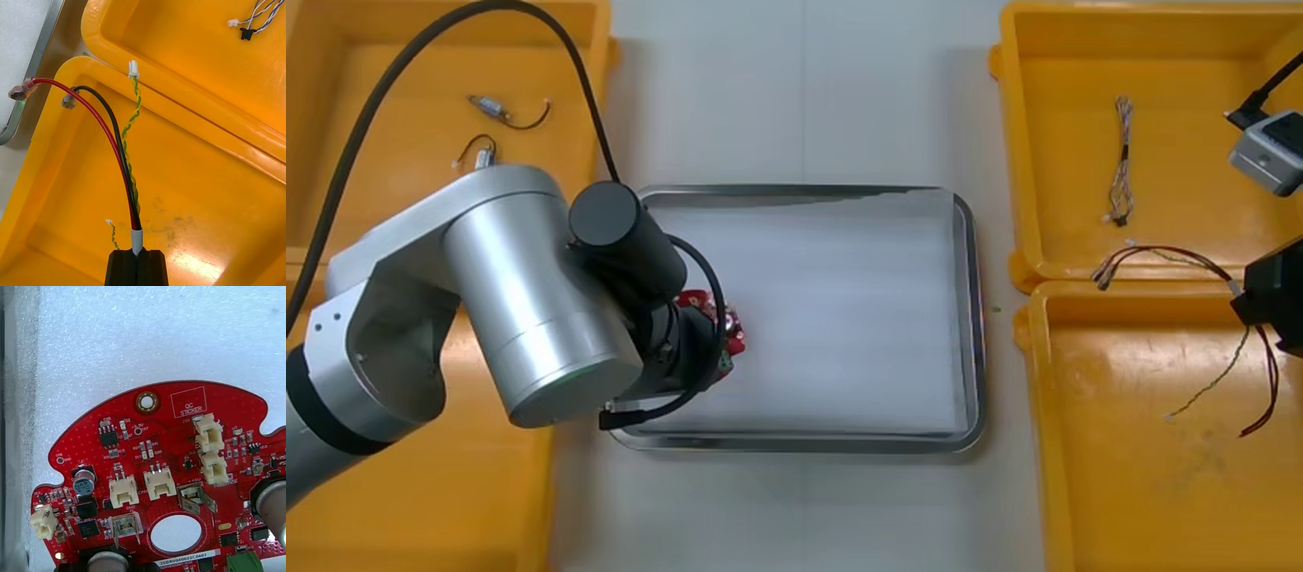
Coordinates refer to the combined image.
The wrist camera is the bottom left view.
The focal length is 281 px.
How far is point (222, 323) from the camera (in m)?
0.113
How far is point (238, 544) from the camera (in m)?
0.125
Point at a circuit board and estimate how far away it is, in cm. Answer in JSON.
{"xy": [158, 461], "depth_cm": 10.9}
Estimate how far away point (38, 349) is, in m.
0.110
